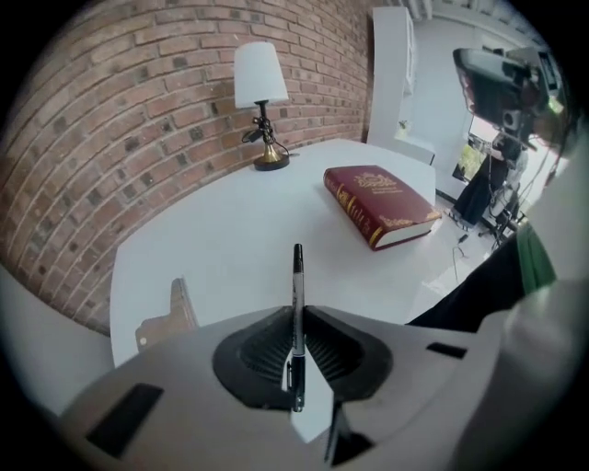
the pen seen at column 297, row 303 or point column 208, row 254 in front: The pen seen at column 297, row 303.
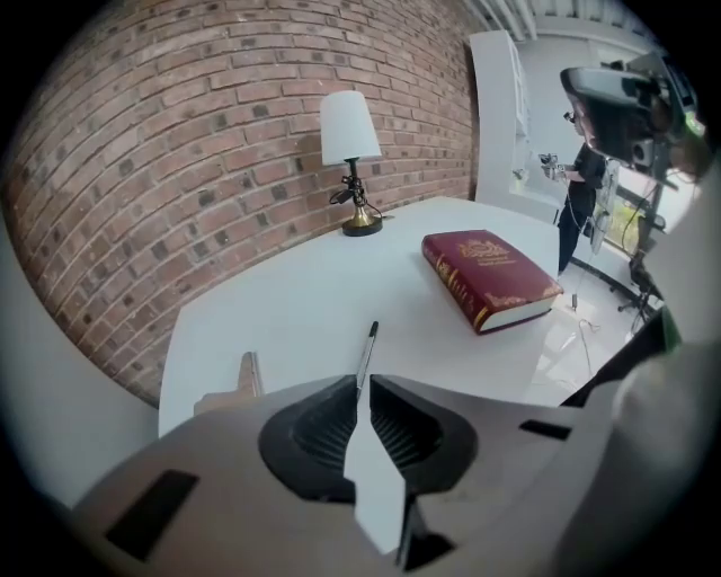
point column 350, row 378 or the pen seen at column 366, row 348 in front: Point column 350, row 378.
